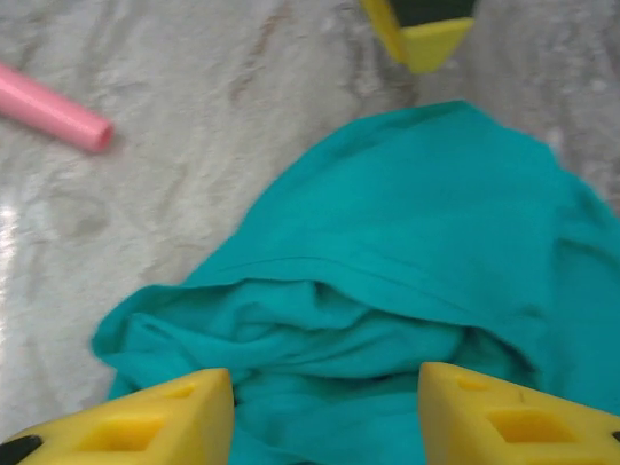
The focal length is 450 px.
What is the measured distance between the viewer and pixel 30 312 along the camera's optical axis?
0.238 metres

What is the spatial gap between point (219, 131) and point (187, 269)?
101 mm

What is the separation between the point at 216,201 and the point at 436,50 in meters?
0.158

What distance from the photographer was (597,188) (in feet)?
1.238

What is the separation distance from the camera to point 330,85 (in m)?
0.349

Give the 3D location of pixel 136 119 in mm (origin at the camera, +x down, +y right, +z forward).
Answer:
(-75, -115, 296)

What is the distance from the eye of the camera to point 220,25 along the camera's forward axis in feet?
1.131

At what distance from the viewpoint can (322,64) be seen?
355 millimetres

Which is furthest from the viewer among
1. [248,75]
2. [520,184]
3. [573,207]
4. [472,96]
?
[472,96]

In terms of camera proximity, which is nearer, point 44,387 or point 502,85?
point 44,387

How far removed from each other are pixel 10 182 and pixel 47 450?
248 millimetres

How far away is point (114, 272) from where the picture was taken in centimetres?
25.6

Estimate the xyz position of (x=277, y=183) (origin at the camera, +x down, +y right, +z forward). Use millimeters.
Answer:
(-31, -20, 283)

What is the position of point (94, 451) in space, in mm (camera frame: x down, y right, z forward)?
(30, -30, 63)

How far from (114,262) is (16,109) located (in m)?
0.106

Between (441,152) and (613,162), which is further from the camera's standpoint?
(613,162)

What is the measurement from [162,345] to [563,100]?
1.346 ft

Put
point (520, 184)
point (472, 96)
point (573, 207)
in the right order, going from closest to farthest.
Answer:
point (520, 184), point (573, 207), point (472, 96)

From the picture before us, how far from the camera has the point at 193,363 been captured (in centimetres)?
21.1

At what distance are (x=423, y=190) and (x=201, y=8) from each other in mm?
234

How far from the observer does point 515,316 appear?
0.225 m

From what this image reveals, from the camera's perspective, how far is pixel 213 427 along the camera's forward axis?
0.082m

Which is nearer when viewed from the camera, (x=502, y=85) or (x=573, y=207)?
(x=573, y=207)
